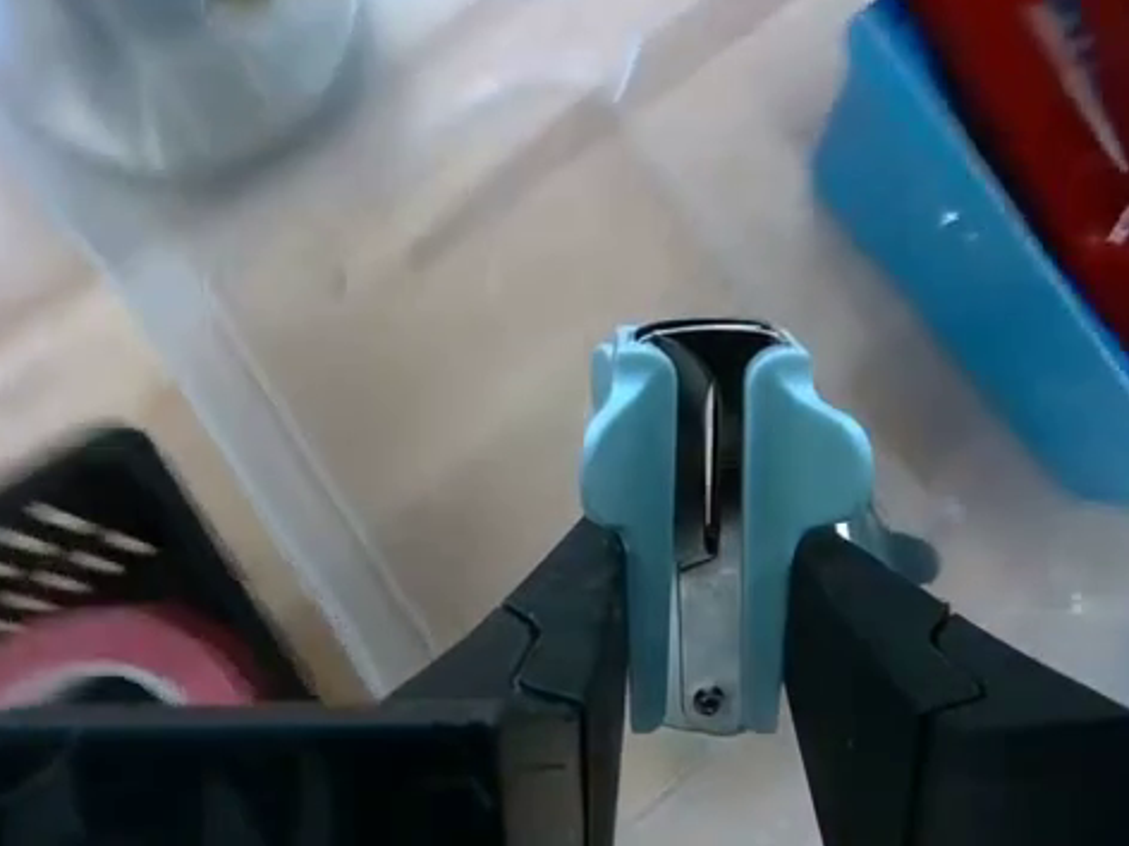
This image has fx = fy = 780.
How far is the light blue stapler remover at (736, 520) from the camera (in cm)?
9.6
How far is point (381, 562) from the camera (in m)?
0.18
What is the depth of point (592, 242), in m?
0.21
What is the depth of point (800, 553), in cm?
9.0
